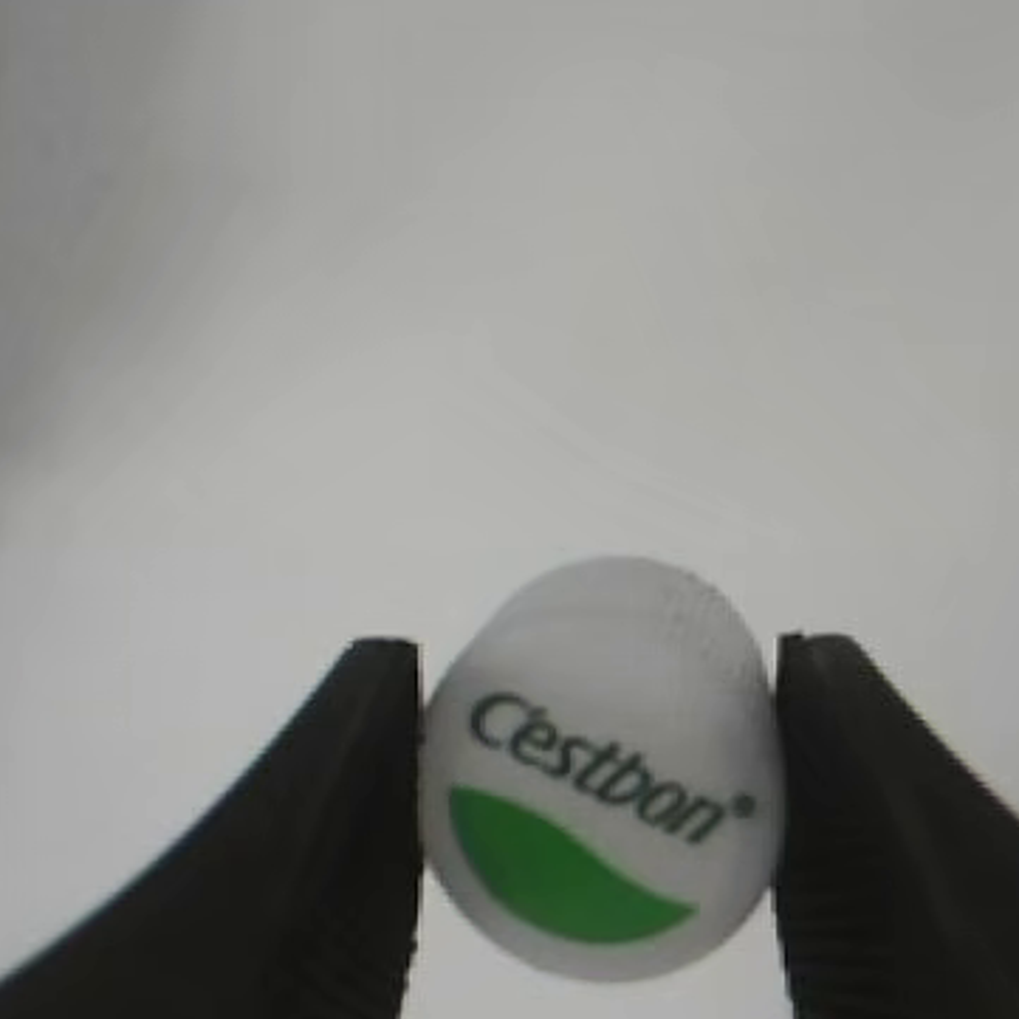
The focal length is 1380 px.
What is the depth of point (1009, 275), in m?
0.260
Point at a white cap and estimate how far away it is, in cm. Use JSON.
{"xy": [602, 803], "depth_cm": 10.5}
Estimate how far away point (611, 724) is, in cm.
10.4
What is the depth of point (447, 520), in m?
0.274
